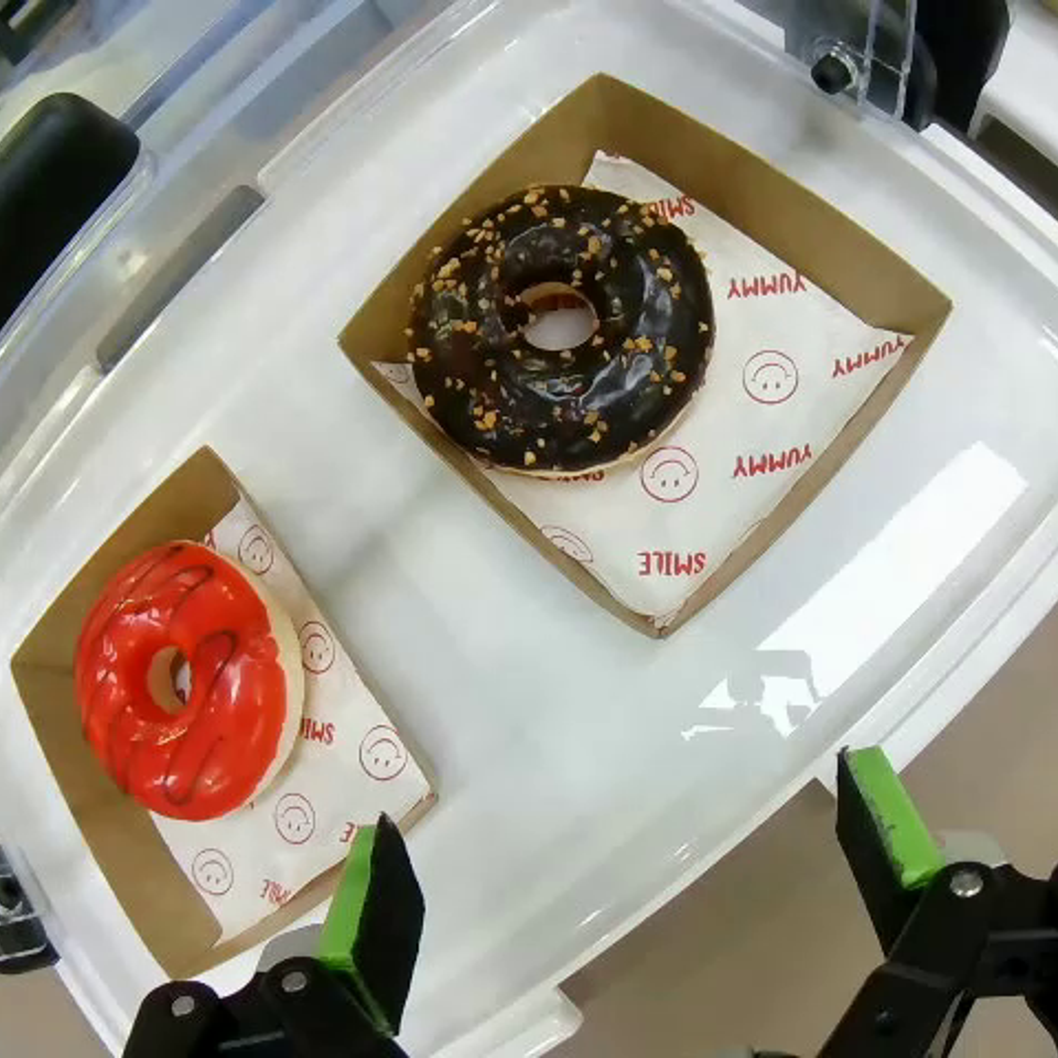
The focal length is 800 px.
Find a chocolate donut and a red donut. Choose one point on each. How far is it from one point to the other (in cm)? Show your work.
Chocolate donut: pixel (532, 408), depth ~ 22.4 cm
Red donut: pixel (195, 759), depth ~ 23.9 cm
Offset across the image ~ 15.5 cm
Depth offset = 23.9 - 22.4 = 1.5 cm
Straight-line distance = sqrt(offset across the image**2 + depth offset**2) = sqrt(15.5**2 + 1.5**2) = 15.6 cm
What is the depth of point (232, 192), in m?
0.288
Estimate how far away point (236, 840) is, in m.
0.260
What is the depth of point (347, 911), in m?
0.101
